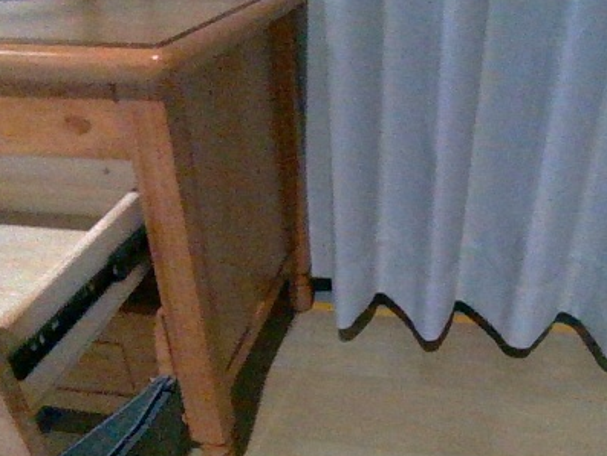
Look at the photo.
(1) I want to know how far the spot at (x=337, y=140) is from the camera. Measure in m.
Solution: About 0.804 metres.
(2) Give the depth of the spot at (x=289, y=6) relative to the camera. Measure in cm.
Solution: About 70.3 centimetres.
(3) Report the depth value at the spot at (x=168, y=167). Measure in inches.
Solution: About 19.5 inches.
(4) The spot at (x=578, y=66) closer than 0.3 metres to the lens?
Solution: No.
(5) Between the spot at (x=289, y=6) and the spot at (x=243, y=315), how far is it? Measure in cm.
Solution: About 35.0 centimetres.
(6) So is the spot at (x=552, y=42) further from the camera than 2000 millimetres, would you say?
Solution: No.
